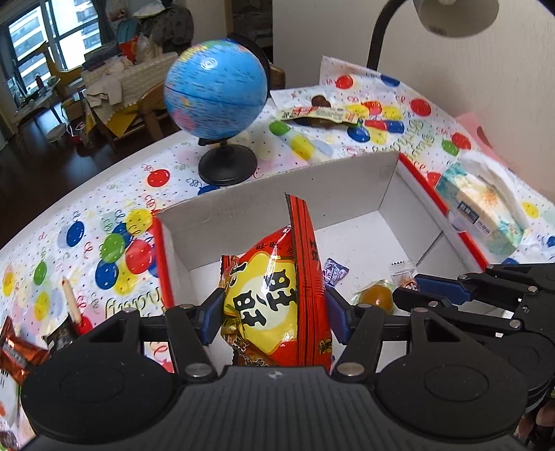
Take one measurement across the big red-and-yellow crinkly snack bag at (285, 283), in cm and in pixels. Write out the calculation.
Actual size ≈ 5.5 cm
Edges: (220, 285), (323, 282)
Size in pixels = √((323 − 220)² + (285 − 282)²) = 103 px
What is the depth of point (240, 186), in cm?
23.9
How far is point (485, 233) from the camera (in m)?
0.280
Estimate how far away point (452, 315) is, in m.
0.119
